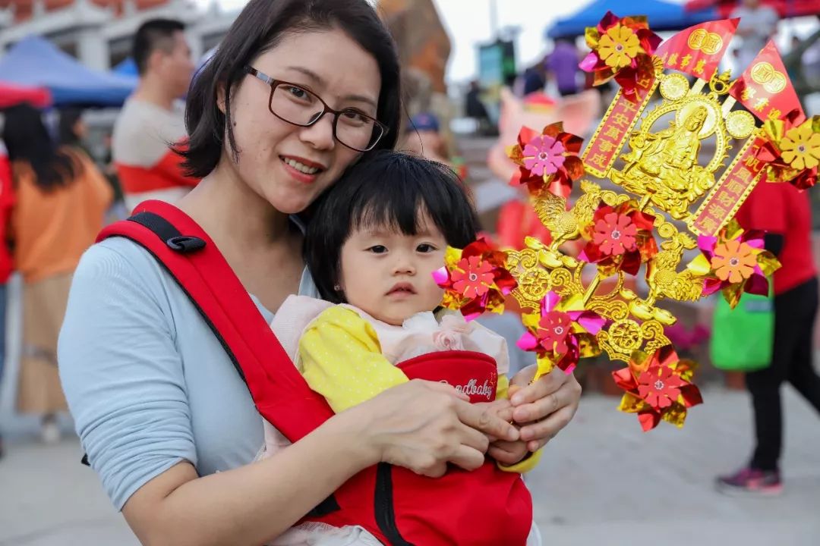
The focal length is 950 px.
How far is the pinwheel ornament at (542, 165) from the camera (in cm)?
158.8
